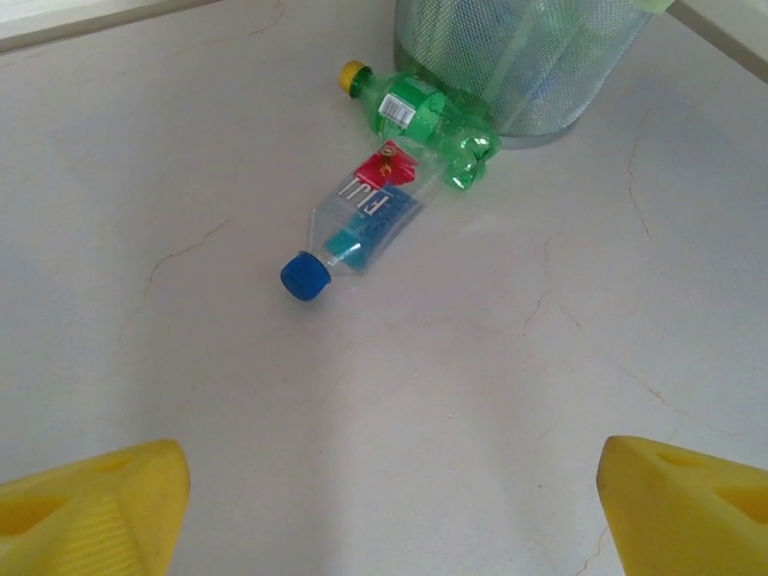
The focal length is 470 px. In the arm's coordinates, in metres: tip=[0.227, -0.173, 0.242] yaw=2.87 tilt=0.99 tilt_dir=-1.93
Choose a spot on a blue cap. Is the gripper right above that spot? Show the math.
Blue cap: pixel (305, 276)
Spot straight below the gripper: (347, 533)
Offset right in the image: about -0.036 m
Offset up in the image: about 0.158 m
Image right, in the arm's axes = (cos(yaw), sin(yaw)) = (cos(2.87), sin(2.87)) = (-0.963, 0.268)
Image up, in the arm's axes = (-sin(yaw), cos(yaw)) = (-0.268, -0.963)
Move = offset right * image right + offset up * image up = -0.036 * (-0.963, 0.268) + 0.158 * (-0.268, -0.963) = (-0.008, -0.162) m
Target = tip + move = (0.227, -0.173) + (-0.008, -0.162) = (0.219, -0.335) m
Distance to move = sqrt((-0.008)^2 + (-0.162)^2) = 0.162 m
Lined up (within 0.02 m)? 0.162 >= 0.02, so no
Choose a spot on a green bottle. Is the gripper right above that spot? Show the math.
Green bottle: pixel (401, 105)
Spot straight below the gripper: (347, 533)
Offset right in the image: about 0.033 m
Offset up in the image: about 0.318 m
Image right, in the arm's axes = (cos(yaw), sin(yaw)) = (cos(2.87), sin(2.87)) = (-0.963, 0.268)
Image up, in the arm's axes = (-sin(yaw), cos(yaw)) = (-0.268, -0.963)
Move = offset right * image right + offset up * image up = 0.033 * (-0.963, 0.268) + 0.318 * (-0.268, -0.963) = (-0.117, -0.297) m
Target = tip + move = (0.227, -0.173) + (-0.117, -0.297) = (0.110, -0.470) m
Distance to move = sqrt((-0.117)^2 + (-0.297)^2) = 0.319 m
Lined up (within 0.02 m)? 0.319 >= 0.02, so no
